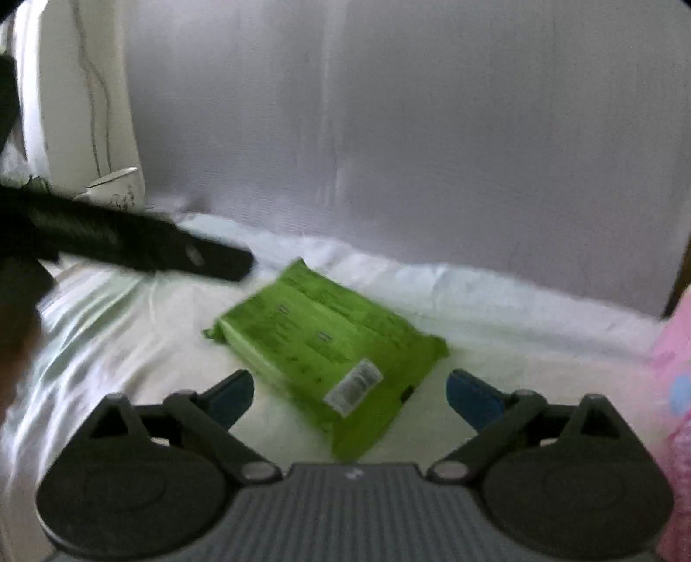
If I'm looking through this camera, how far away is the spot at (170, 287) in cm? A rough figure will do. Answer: 26
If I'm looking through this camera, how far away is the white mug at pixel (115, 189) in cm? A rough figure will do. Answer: 36
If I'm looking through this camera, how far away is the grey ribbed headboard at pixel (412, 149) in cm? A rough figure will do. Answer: 27
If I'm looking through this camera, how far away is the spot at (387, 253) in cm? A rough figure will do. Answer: 33
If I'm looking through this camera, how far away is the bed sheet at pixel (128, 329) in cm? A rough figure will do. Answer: 22
